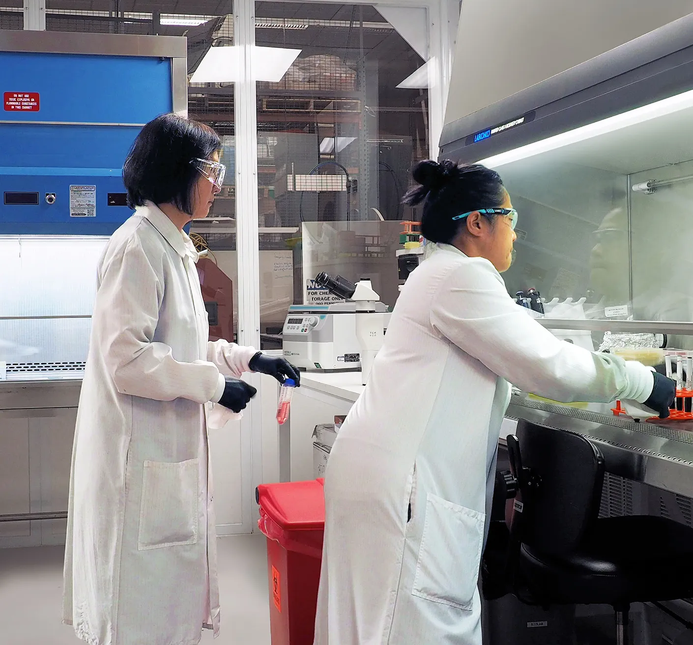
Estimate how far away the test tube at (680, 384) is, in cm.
163.3
